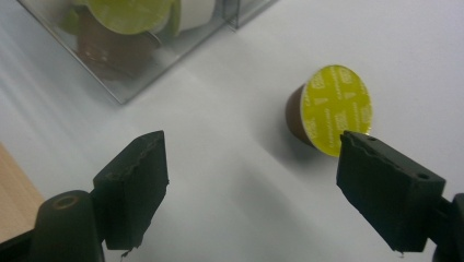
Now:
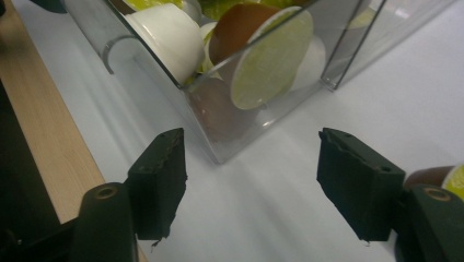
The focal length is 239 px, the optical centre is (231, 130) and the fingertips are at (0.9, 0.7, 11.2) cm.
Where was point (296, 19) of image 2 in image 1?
out of view
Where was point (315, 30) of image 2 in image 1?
out of view
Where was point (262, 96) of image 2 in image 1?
[138, 19]
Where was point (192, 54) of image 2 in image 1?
out of view
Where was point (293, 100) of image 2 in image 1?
[194, 39]
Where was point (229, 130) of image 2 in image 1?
[123, 66]
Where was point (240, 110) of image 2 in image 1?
[118, 35]
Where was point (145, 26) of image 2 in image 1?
out of view
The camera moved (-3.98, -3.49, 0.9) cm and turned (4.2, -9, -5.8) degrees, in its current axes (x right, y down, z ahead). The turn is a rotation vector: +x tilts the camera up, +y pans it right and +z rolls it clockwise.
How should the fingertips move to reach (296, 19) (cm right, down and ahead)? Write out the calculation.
In image 1: out of view, so can't triangulate
Estimated depth ≈ 9.4 cm
Right of the camera = (x - centre x) * depth / focal length = (296 - 231) * 9.4 / 239 = 2.6 cm
Down from the camera = (y - centre y) * depth / focal length = (19 - 130) * 9.4 / 239 = -4.4 cm
Offset = (right, down, depth) - fingertips = (2.6, -4.4, 9.4) - (0.9, 0.7, 11.2) = (1.7, -5.1, -1.8) cm
Between the fingers? no
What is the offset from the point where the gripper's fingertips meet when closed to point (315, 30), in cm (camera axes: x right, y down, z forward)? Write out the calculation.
In image 1: out of view, so can't triangulate
Estimated depth ≈ 11.5 cm
Right of the camera = (x - centre x) * depth / focal length = (315 - 231) * 11.5 / 239 = 4.0 cm
Down from the camera = (y - centre y) * depth / focal length = (30 - 130) * 11.5 / 239 = -4.8 cm
Offset = (right, down, depth) - fingertips = (4.0, -4.8, 11.5) - (0.9, 0.7, 11.2) = (3.1, -5.5, 0.3) cm
Between the fingers? no
